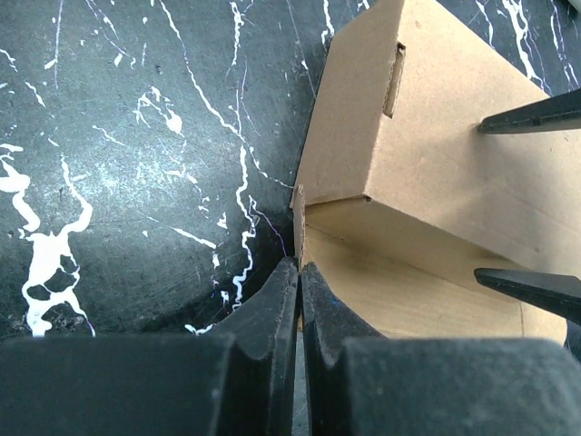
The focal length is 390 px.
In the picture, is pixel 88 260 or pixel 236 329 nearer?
pixel 236 329

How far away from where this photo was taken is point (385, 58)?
0.143 meters

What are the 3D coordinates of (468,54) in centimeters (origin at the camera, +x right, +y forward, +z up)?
(7.5, 16.1, 6.8)

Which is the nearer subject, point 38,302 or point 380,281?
point 38,302

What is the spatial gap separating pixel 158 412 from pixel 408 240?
146 millimetres

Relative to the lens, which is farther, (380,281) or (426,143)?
(380,281)

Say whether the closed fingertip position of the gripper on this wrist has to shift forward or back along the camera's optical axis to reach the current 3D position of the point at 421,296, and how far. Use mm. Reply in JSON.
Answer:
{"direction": "forward", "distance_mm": 47}

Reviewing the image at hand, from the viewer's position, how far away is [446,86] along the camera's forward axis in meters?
0.153

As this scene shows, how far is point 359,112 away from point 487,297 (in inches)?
5.66

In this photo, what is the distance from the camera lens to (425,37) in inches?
5.86

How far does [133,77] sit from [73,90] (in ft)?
0.068

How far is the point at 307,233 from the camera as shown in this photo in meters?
0.170

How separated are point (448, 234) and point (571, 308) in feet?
0.156

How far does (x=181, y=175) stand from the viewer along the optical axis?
0.151 meters

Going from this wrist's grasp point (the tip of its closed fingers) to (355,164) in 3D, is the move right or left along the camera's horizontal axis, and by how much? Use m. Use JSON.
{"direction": "right", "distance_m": 0.020}

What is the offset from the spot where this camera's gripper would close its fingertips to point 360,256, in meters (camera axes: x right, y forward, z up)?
(0.030, 0.032, 0.001)

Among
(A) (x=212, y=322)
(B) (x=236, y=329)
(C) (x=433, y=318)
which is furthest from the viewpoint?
(C) (x=433, y=318)

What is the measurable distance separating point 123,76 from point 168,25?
0.092 feet

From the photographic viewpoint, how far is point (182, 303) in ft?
0.485

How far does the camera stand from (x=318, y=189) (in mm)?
156

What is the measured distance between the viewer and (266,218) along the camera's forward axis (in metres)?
0.167

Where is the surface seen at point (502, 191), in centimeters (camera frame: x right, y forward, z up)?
(9.1, 16.4, 1.1)

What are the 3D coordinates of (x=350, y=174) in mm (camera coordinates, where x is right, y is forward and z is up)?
(22, 139, 15)

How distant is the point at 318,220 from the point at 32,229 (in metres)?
0.100

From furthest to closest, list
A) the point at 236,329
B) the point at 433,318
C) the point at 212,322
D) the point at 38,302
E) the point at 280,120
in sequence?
1. the point at 433,318
2. the point at 280,120
3. the point at 212,322
4. the point at 38,302
5. the point at 236,329

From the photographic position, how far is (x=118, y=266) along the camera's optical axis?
0.138 m

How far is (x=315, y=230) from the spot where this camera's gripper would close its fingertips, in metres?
0.028
